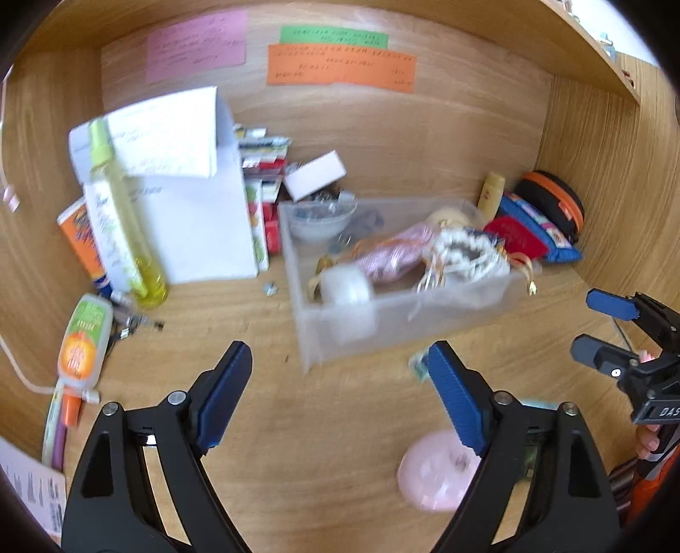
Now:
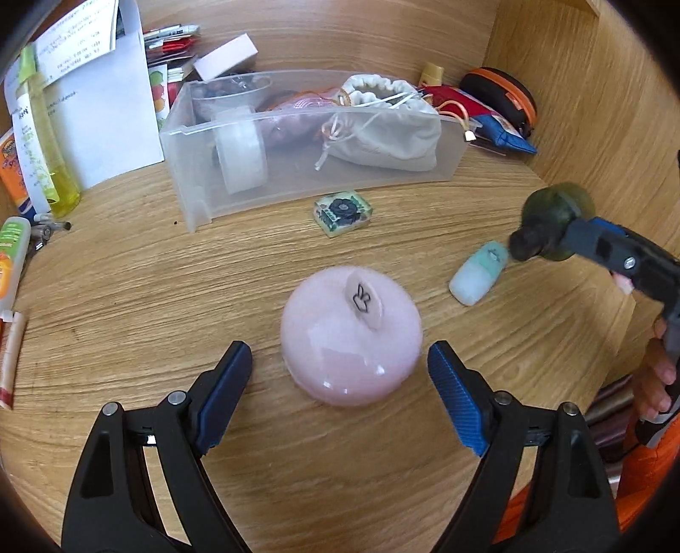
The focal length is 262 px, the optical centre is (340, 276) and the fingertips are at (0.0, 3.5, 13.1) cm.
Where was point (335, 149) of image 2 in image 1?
[426, 300]
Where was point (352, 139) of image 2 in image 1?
[440, 293]
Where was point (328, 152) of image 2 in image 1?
[421, 304]
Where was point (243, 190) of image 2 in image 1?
[352, 342]
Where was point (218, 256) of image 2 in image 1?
[331, 398]
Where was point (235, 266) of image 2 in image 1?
[348, 408]
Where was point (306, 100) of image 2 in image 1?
[400, 248]
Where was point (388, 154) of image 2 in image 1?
[467, 304]
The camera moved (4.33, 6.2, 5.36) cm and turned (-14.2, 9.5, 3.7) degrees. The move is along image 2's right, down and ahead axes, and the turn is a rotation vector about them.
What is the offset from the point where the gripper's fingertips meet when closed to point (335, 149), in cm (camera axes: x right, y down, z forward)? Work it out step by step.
Match in image 1: (426, 300)
Lens distortion: too large to triangulate
Estimated depth ≈ 16.5 cm
Right of the camera ≈ -0.4 cm
Down from the camera ≈ -8.7 cm
Offset = (right, down, depth) - fingertips = (-0.4, -8.7, 16.5) - (0.0, 3.5, 13.1) = (-0.4, -12.2, 3.4) cm
Between the fingers? no
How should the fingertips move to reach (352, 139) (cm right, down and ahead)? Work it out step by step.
Match in image 1: (440, 293)
Lens distortion: too large to triangulate
Estimated depth ≈ 16.3 cm
Right of the camera ≈ 0.8 cm
Down from the camera ≈ -9.4 cm
Offset = (right, down, depth) - fingertips = (0.8, -9.4, 16.3) - (0.0, 3.5, 13.1) = (0.8, -12.9, 3.2) cm
Between the fingers? no
